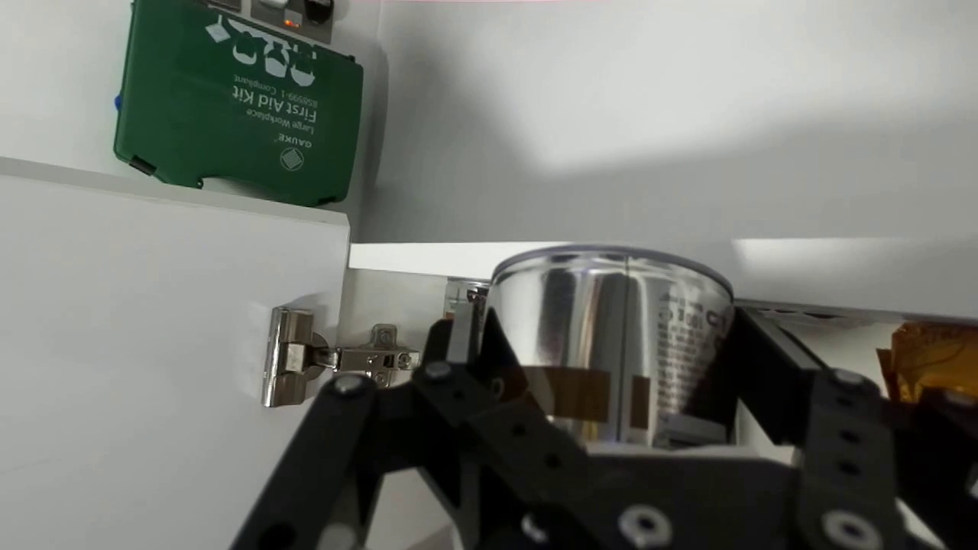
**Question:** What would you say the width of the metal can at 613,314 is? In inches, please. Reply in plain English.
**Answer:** The metal can at 613,314 has a width of 2.2 inches.

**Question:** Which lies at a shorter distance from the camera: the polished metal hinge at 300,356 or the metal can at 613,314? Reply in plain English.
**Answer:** The nearer to the camera, of the polished metal hinge at 300,356 and the metal can at 613,314, is the metal can.

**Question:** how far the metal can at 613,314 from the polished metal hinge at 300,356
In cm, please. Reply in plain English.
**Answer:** The Euclidean distance from the metal can at 613,314 to the polished metal hinge at 300,356 measures 27.6 centimeters.

